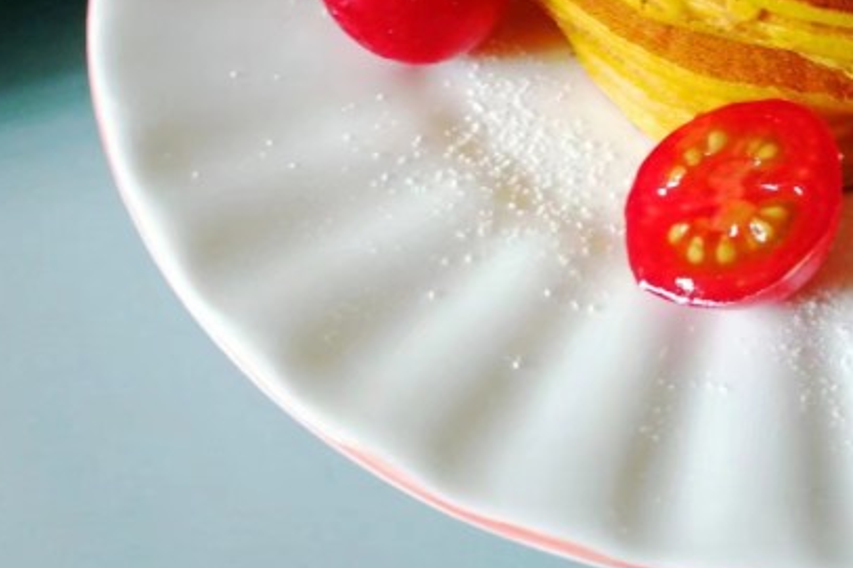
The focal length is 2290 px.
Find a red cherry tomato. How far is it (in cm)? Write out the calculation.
Location: (736, 206)
Endpoints: (636, 279), (830, 135)
Size in pixels = sqrt((830 - 636)^2 + (279 - 135)^2) = 242 px
Real size ≈ 3.1 cm
Depth = focal length * real size / size in pixels = 2290 * 3.1 / 242 = 29.3 cm
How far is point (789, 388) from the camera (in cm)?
28.7
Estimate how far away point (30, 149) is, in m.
0.32
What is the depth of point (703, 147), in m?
0.30
